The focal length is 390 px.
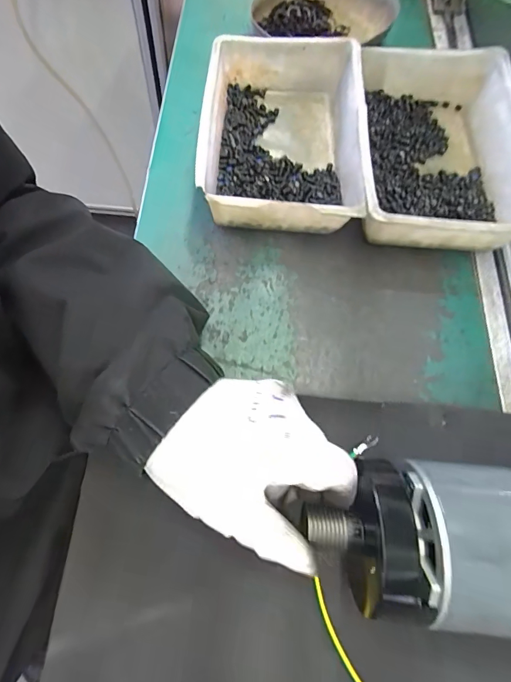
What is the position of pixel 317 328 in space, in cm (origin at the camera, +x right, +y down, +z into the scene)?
(4.9, -1.3, 32.7)

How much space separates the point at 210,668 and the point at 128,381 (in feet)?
0.611

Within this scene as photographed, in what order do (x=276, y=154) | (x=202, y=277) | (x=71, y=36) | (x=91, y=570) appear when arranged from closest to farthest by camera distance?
(x=91, y=570), (x=202, y=277), (x=276, y=154), (x=71, y=36)

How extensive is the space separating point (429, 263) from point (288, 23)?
33.6cm

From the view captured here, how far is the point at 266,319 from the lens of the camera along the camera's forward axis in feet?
1.066

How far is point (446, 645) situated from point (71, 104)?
2.944 feet

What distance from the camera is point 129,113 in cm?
70.3

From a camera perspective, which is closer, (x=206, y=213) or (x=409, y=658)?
(x=409, y=658)

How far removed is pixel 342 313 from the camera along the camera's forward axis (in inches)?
13.08

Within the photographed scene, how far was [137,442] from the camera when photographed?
0.684ft

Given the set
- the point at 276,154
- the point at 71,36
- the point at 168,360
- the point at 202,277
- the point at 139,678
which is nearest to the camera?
the point at 168,360

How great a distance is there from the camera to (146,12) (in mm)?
575

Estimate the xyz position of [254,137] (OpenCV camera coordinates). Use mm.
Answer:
(-2, -208, 376)

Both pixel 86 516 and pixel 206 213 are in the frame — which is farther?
pixel 206 213

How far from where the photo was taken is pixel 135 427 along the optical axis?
20.8 cm

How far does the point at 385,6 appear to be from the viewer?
414 mm

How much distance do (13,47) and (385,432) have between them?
839mm

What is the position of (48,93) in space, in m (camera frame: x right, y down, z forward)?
(-0.398, -0.479, 0.664)

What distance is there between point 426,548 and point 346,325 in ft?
0.529

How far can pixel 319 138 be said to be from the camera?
389mm

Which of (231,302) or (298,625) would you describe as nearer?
(298,625)

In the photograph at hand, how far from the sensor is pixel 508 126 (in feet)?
1.154

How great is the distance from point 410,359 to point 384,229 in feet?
0.355
